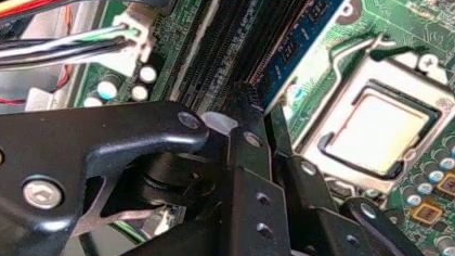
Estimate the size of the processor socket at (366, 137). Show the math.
Real size ~ 5.5 cm
Opposite edges: (335, 177), (419, 72)
Size in pixels = sqrt((419 - 335)**2 + (177 - 72)**2) = 134 px
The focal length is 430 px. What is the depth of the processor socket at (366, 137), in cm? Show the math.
Distance from the camera = focal length * real size / size in pixels = 430 * 5.5 / 134 = 17.6 cm
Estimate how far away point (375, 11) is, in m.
0.157
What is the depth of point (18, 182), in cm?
7.2
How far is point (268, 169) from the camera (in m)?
0.117
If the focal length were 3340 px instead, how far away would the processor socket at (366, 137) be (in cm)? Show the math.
Distance from the camera = focal length * real size / size in pixels = 3340 * 5.5 / 134 = 137.1 cm
